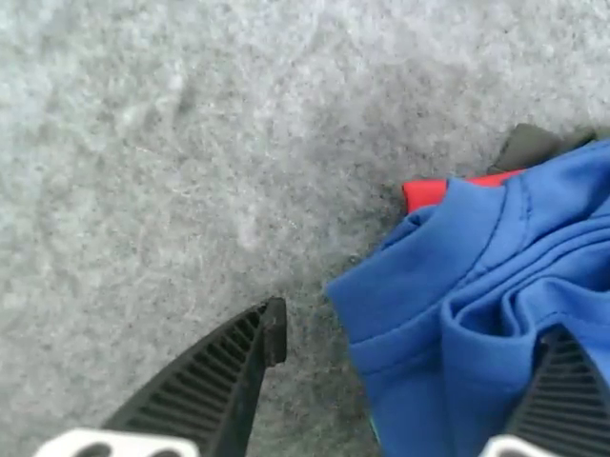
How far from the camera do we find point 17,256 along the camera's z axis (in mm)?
110

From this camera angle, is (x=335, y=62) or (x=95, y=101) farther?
(x=335, y=62)

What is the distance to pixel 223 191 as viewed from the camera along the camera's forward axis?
126 millimetres

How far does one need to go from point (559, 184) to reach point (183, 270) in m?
0.10

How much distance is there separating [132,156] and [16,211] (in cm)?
3.1

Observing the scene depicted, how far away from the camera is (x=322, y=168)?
0.445 ft

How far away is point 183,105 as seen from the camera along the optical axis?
12.2cm

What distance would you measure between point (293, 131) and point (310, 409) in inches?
3.45

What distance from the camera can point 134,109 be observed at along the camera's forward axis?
4.63 inches

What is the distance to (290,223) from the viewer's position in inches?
5.23

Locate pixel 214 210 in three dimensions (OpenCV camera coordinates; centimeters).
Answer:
(-2.9, -0.5, 12.6)

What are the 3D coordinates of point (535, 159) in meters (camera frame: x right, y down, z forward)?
(0.082, -0.026, 0.159)

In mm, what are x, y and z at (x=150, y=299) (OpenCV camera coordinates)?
(-46, 20, 121)

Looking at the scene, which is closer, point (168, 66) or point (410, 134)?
point (168, 66)

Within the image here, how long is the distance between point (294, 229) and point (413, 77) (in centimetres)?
6.6

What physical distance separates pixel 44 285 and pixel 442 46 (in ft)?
0.47

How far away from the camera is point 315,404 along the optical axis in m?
0.14

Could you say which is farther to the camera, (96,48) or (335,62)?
(335,62)

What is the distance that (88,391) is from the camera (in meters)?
0.12

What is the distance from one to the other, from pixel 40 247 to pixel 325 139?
85mm

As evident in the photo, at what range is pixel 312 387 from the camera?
13.7 centimetres
